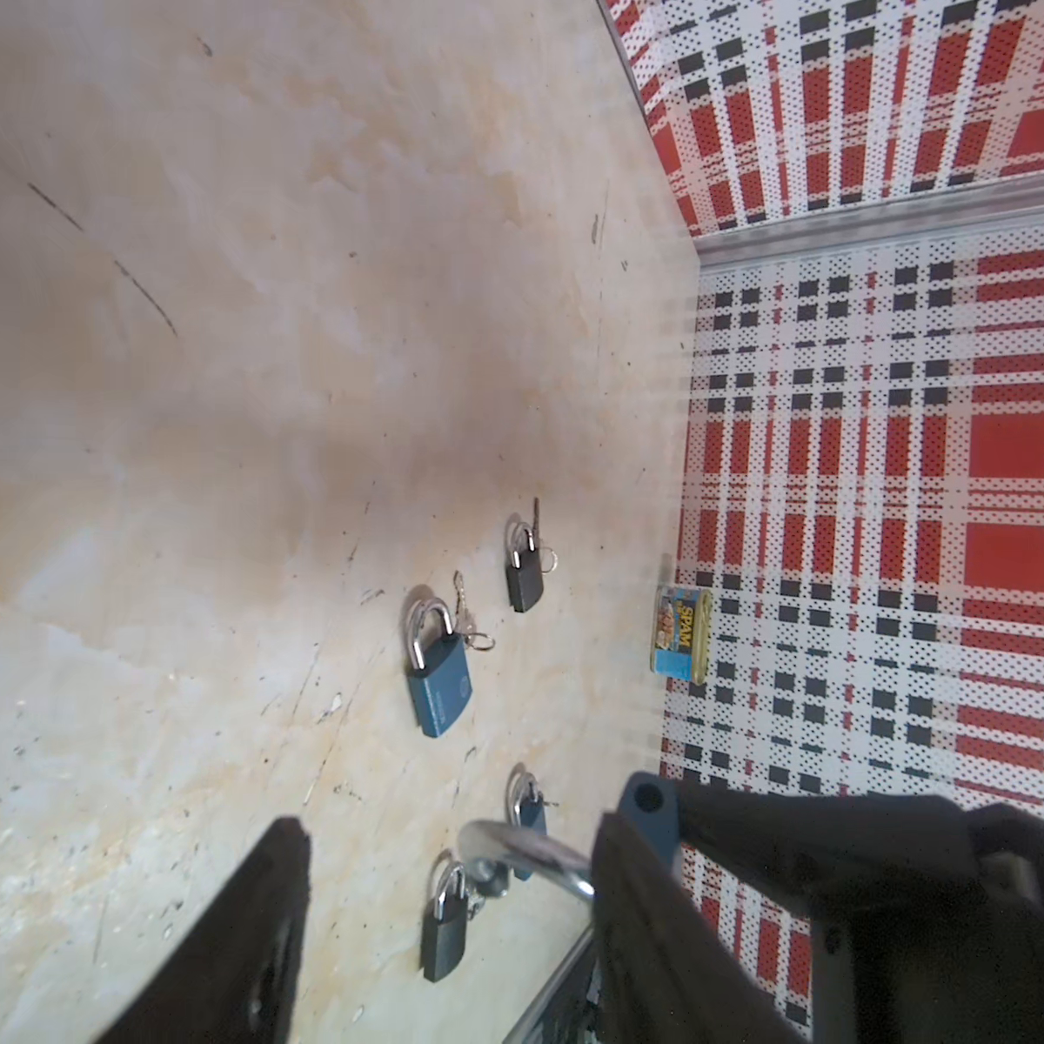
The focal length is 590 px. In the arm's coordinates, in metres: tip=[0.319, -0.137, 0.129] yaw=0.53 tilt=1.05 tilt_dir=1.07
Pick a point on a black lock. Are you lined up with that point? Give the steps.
Black lock: pixel (446, 911)
Spot straight below the gripper: (73, 715)
Error right in the picture ≈ 0.185 m
Error up in the picture ≈ -0.149 m
Picture right, in the arm's axes = (cos(yaw), sin(yaw)) = (cos(0.53), sin(0.53)) = (0.863, 0.506)
Picture up, in the arm's axes = (-sin(yaw), cos(yaw)) = (-0.506, 0.863)
Move = error right × picture right + error up × picture up = 0.185 × (0.863, 0.506) + (-0.149) × (-0.506, 0.863) = (0.235, -0.035) m
New position = tip + move = (0.319, -0.137) + (0.235, -0.035) = (0.554, -0.172) m
Distance to move = √(0.235² + (-0.035)²) = 0.238 m
Lined up (within 0.02 m)? 0.238 ≥ 0.02, so no
